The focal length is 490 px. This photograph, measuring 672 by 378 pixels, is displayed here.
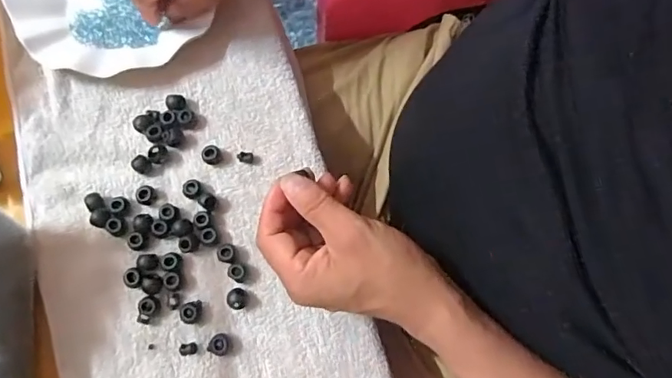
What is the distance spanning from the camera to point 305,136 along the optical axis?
1.339 feet

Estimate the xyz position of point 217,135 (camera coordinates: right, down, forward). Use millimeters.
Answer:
(-98, -44, 408)

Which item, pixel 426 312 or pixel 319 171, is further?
pixel 319 171

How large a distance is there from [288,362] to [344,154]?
0.664 feet

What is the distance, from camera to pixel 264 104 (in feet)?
1.36

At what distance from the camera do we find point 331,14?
18.98 inches

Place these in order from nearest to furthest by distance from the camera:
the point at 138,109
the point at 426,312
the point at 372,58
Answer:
the point at 426,312 → the point at 138,109 → the point at 372,58

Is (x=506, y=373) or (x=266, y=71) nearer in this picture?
(x=506, y=373)

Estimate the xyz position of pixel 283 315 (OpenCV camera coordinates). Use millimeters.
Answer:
(-40, 95, 372)

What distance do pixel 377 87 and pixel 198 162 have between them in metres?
0.18

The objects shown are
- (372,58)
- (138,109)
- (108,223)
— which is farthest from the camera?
(372,58)

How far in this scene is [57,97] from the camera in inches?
16.32

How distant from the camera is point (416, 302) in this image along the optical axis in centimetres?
29.4

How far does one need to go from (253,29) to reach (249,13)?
0.043 feet

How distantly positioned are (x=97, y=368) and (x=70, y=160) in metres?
0.16

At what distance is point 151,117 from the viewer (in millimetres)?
403

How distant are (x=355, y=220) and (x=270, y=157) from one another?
0.423 feet

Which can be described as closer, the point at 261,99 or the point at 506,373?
the point at 506,373

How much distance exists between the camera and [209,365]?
14.17 inches

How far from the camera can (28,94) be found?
0.42 metres

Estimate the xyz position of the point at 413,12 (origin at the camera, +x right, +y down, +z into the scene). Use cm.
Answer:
(7.6, -17.4, 48.7)

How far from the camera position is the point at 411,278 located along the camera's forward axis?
0.955 feet

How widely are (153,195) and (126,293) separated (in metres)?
0.08
